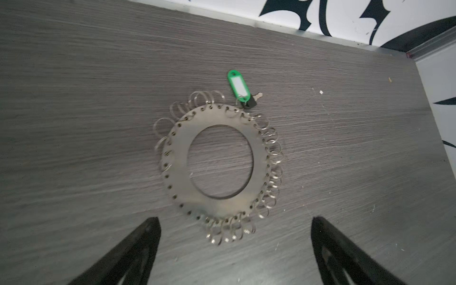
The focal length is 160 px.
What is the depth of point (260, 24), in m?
0.288
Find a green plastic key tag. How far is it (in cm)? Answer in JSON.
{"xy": [238, 84], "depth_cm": 22.6}
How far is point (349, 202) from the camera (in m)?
0.262
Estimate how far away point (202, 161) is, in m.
0.194
